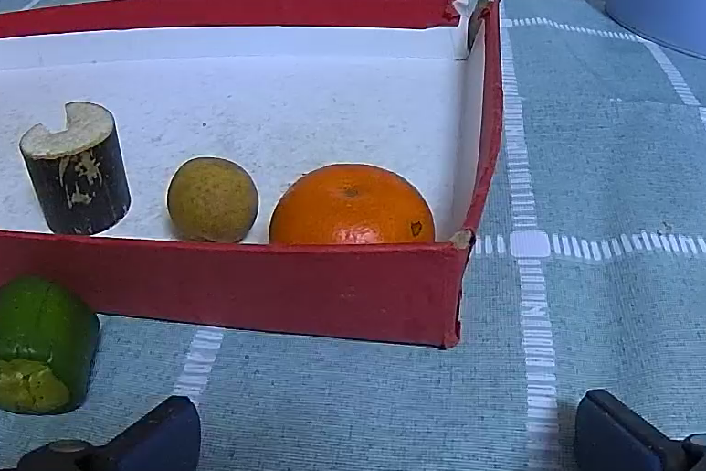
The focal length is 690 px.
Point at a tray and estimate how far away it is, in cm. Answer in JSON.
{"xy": [104, 271], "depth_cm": 17.6}
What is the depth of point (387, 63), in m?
0.318
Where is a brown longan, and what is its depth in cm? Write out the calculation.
Position in the image: (212, 199)
Edges: (166, 197), (258, 202)
Size in pixels = √((258 - 166)² + (202 - 197)²) = 92 px
Actual size ≈ 2.9 cm
Depth = focal length · actual size / size in pixels = 690 · 2.9 / 92 = 21.8 cm
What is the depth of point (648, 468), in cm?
9.6
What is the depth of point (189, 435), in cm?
11.9
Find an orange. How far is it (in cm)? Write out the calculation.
Position in the image: (351, 207)
Edges: (277, 205), (427, 202)
Size in pixels = √((427 - 277)² + (205 - 202)²) = 150 px
Actual size ≈ 4.1 cm
Depth = focal length · actual size / size in pixels = 690 · 4.1 / 150 = 18.9 cm
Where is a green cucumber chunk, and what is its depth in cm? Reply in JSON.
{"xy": [34, 346], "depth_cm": 14.9}
